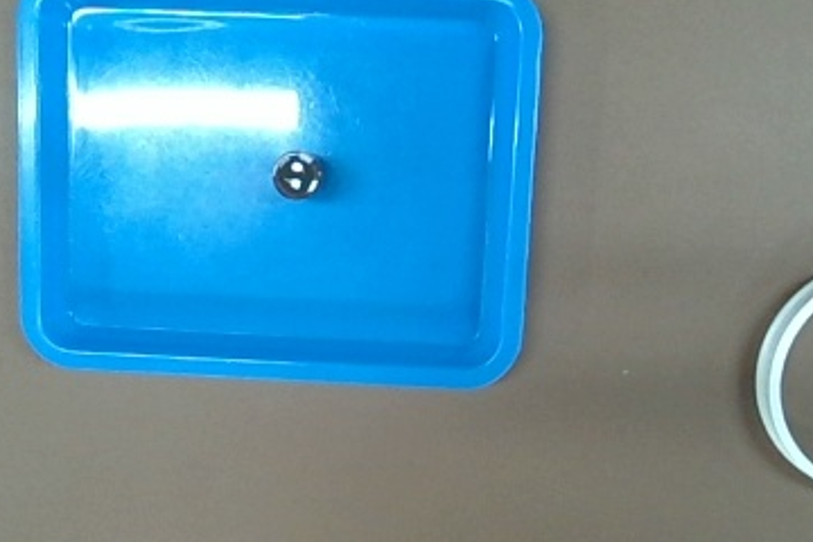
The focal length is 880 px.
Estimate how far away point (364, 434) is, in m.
0.616
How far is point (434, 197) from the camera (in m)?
0.592
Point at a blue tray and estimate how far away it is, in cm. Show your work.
Location: (274, 161)
Edge pixels: (20, 163), (530, 183)
Apparent size = sqrt((530 - 20)^2 + (183 - 163)^2) = 510 px
Actual size: about 33.4 cm
Depth = focal length * actual size / apparent size = 880 * 33.4 / 510 = 57.6 cm
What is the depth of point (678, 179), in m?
0.586
